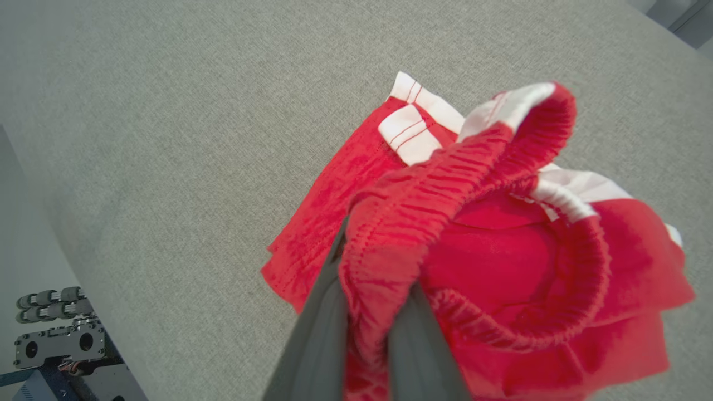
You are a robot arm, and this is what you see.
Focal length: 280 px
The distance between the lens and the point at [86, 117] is 8.5 in.
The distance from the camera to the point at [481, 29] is 7.4 in.
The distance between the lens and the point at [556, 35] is 7.3 in.
